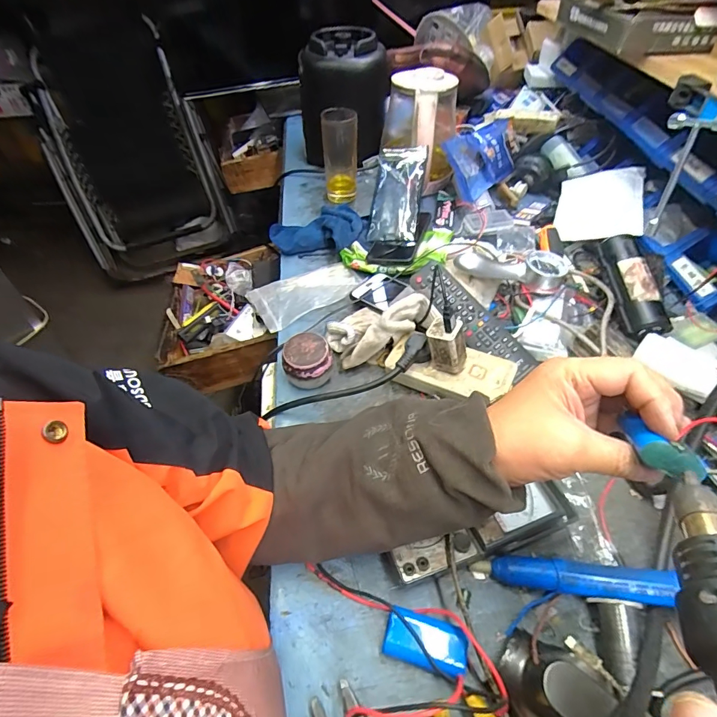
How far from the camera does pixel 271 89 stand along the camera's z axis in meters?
1.209

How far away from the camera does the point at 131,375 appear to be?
13.25 inches

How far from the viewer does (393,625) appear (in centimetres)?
34.9

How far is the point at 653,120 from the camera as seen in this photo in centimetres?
69.3

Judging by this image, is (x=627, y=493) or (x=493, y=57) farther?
(x=493, y=57)

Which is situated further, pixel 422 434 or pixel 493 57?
pixel 493 57

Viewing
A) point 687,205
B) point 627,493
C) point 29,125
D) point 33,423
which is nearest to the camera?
point 33,423

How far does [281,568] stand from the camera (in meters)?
0.395

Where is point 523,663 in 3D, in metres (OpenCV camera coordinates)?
(0.130, 0.239, 0.325)

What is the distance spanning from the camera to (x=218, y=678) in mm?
222

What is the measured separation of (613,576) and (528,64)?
1205 mm

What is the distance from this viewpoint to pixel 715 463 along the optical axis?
16.82 inches

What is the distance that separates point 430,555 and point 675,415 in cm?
21.9

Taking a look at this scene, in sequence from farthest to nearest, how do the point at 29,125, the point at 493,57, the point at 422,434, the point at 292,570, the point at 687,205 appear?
the point at 29,125, the point at 493,57, the point at 687,205, the point at 292,570, the point at 422,434

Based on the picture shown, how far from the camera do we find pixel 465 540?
1.204 ft

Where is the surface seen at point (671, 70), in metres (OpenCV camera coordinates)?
(0.471, -0.433, 0.624)

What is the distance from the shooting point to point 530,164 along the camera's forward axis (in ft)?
2.721

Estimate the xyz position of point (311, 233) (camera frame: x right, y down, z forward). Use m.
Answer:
(-0.082, -0.219, 0.730)

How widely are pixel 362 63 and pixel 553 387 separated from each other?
0.821m

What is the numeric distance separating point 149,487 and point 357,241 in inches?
21.67

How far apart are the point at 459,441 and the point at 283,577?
9.06 inches

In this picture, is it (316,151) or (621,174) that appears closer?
(621,174)

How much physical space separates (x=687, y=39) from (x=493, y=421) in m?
0.697
